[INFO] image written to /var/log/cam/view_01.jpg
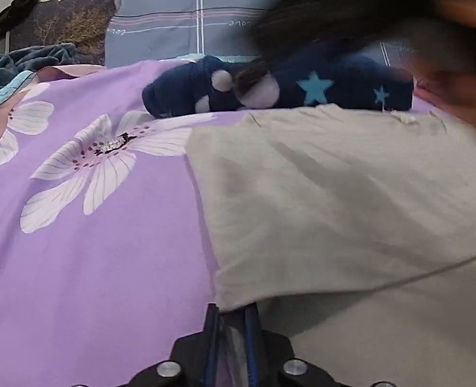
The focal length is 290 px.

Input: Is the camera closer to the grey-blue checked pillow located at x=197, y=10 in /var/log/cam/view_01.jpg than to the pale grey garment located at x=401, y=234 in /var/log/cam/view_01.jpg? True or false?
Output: false
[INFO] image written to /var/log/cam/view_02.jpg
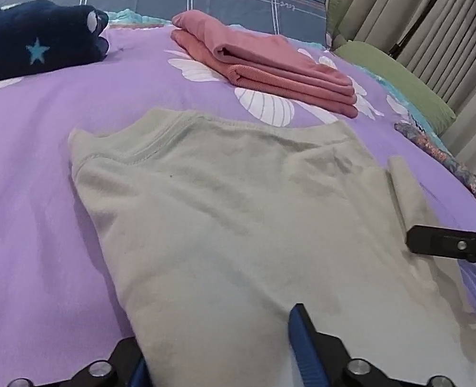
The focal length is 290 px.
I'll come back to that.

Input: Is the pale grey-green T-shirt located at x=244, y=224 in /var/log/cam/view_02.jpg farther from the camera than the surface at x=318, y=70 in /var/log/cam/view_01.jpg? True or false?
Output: false
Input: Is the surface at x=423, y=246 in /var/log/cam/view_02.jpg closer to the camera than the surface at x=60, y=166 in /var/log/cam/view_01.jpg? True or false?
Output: true
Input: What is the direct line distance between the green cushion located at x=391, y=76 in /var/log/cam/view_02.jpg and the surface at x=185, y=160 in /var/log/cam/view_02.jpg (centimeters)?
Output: 106.1
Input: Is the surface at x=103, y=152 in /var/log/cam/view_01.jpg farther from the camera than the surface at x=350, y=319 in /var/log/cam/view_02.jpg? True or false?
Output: true
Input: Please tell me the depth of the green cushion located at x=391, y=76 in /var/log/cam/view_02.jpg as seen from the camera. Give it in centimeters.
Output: 92.3
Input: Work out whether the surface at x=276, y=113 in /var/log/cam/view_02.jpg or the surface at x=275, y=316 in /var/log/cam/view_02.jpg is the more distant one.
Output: surface at x=276, y=113 in /var/log/cam/view_02.jpg
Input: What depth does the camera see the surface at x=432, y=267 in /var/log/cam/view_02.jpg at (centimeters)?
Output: 16.7
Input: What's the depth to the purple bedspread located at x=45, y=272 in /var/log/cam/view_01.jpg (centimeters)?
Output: 15.5
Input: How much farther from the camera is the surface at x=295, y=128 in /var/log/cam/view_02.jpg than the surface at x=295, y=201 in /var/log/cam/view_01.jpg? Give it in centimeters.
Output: 5.8
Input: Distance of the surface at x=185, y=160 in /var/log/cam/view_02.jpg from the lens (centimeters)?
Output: 15.8
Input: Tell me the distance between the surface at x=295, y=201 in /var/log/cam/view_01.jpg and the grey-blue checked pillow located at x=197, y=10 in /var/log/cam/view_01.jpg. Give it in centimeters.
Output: 84.0
